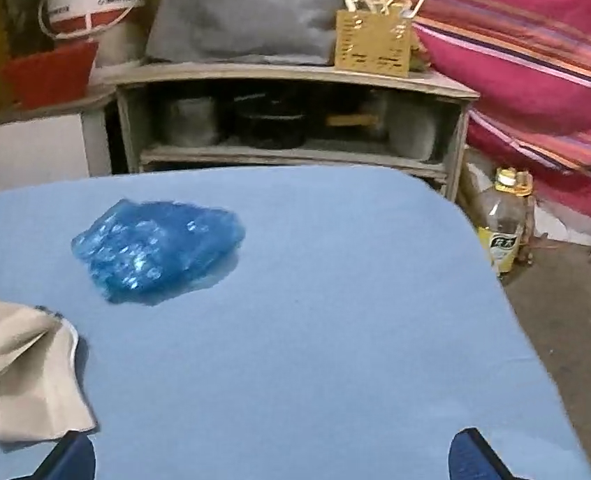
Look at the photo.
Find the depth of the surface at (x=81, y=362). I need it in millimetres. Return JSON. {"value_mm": 215}
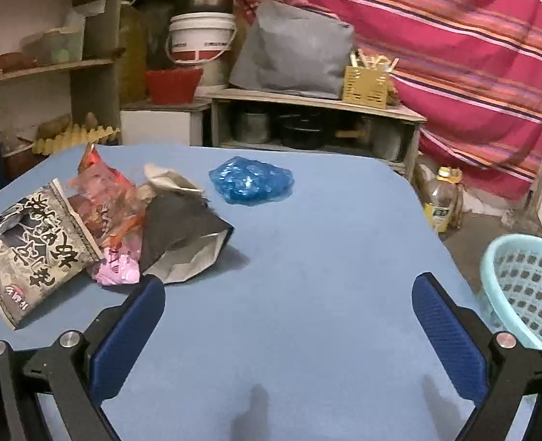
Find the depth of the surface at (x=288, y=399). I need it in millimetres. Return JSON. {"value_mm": 169}
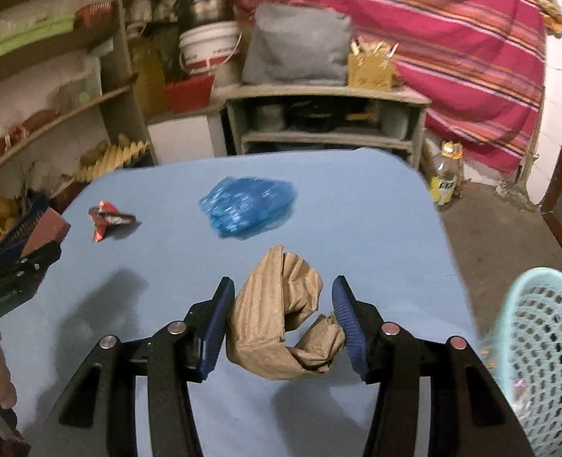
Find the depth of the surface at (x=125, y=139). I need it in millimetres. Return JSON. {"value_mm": 811}
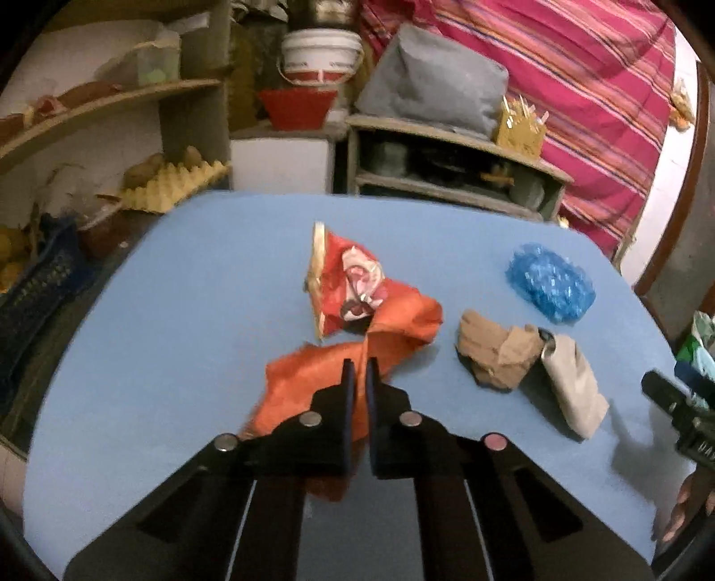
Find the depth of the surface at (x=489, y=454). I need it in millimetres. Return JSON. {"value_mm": 59}
